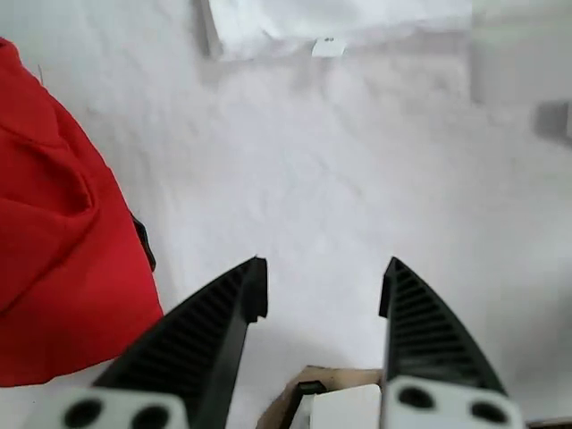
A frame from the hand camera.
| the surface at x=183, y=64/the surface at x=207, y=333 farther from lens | the surface at x=183, y=64 |
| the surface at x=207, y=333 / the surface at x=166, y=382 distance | 0.6 inches |
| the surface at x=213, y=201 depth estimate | 9.5 inches |
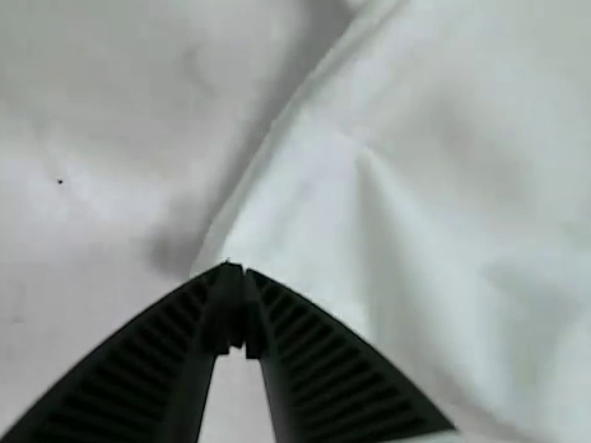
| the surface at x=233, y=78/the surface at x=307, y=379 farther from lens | the surface at x=233, y=78 |
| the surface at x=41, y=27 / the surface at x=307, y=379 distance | 3.6 inches |
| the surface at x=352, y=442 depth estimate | 3.4 inches |
